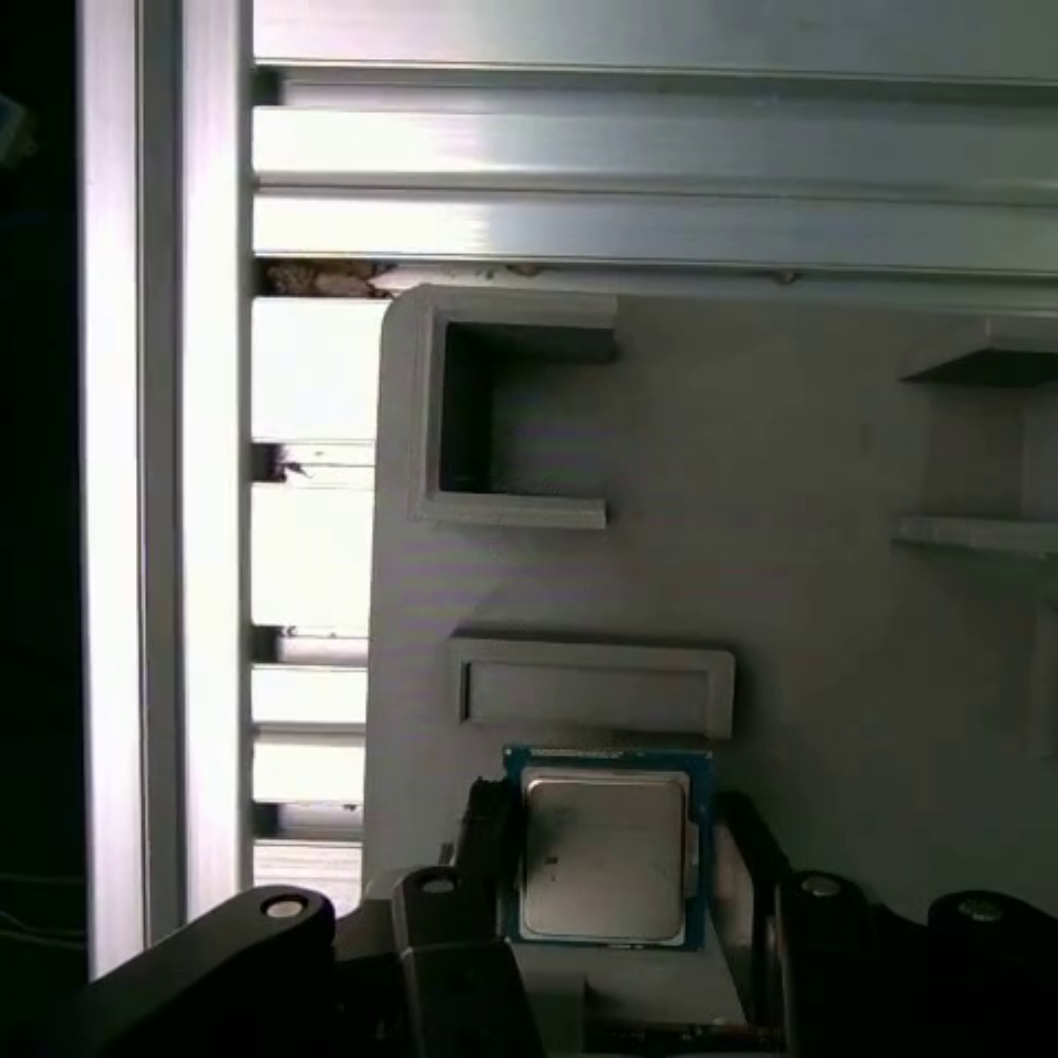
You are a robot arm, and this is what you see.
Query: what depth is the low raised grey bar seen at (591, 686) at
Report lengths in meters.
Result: That's 0.175 m.
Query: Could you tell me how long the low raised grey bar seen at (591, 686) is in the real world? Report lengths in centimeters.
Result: Looks like 5.6 cm.
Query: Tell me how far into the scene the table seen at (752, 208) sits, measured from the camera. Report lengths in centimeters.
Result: Estimated at 18.6 cm.
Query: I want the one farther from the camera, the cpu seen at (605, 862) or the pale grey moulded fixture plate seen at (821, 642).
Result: Farther: the pale grey moulded fixture plate
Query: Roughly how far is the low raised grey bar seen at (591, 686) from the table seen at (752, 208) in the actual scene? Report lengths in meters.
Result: About 0.106 m apart.
